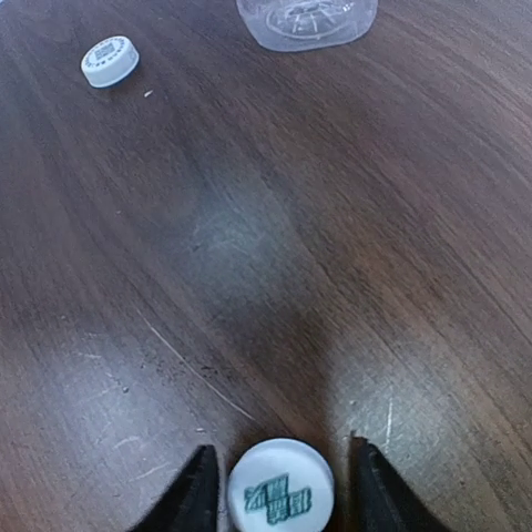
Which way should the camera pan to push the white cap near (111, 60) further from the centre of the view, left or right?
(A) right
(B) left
(A) right
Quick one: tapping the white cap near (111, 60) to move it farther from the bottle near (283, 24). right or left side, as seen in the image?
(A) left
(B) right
(B) right
